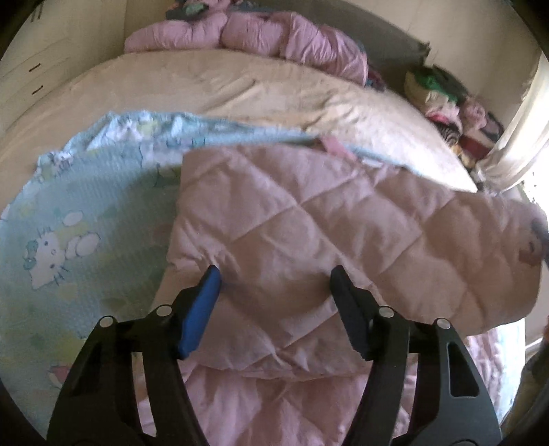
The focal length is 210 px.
Tell me the distance between the camera and the surface at 162,308. (Unit: centimeters) -> It's roughly 7.4 centimetres from the lens.
i need the depth for the surface at 138,207
(Unit: centimeters) -> 20.5 centimetres from the camera.
How far away from the viewer does the surface at 408,87 sit in centimeters? -> I'd say 123.8 centimetres.
Range to the surface at 124,128 in centimeters? -> Maybe 27.1 centimetres.
